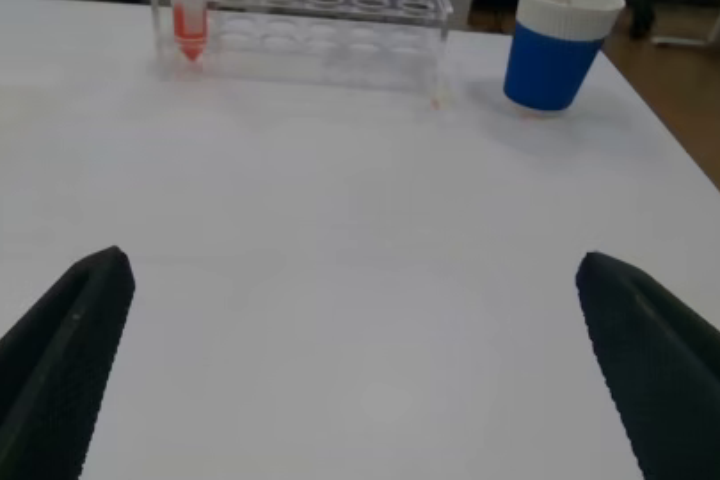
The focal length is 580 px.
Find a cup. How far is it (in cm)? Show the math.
Location: (562, 29)
Opposite edges: (538, 108), (570, 5)
Size in the image = √((570 − 538)² + (108 − 5)²) = 108 px
Physical size ≈ 8.3 cm
Depth = focal length × physical size / size in the image = 580 × 8.3 / 108 = 44.6 cm
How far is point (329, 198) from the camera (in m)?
0.385
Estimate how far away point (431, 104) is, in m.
0.493
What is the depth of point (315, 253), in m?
0.343
